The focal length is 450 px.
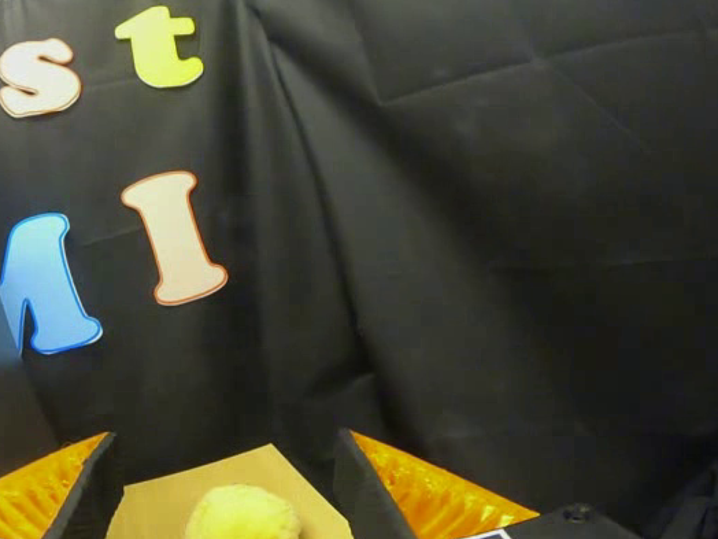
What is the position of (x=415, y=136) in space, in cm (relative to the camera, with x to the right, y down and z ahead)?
(12.0, -27.9, 79.6)

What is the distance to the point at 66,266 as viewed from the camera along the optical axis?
711 millimetres

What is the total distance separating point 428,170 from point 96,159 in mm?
683

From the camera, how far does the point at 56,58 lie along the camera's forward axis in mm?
716

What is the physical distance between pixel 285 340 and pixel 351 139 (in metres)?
0.52

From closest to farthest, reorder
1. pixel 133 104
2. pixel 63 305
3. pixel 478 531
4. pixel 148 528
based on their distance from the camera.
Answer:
pixel 478 531 → pixel 148 528 → pixel 63 305 → pixel 133 104

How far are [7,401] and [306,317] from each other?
2.158 feet

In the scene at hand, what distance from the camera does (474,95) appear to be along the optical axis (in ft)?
2.32

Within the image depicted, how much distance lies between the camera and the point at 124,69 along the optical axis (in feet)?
2.71

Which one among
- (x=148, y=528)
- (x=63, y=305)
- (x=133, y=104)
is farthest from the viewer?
(x=133, y=104)

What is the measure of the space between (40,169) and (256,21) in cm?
71.8

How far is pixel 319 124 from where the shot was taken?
2.952 ft

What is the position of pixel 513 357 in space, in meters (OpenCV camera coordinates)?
(0.298, 0.180, 0.776)

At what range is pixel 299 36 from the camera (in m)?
0.89

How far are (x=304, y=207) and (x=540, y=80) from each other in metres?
0.58

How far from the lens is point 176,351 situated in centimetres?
84.6

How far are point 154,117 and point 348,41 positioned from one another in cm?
48.3

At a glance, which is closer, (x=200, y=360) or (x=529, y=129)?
(x=529, y=129)

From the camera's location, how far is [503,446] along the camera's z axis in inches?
31.43

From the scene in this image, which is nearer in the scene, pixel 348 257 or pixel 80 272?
pixel 80 272

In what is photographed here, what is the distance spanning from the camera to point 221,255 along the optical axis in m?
0.93

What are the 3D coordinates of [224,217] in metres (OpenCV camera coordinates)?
(-0.298, -0.133, 0.935)

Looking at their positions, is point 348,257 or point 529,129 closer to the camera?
point 529,129
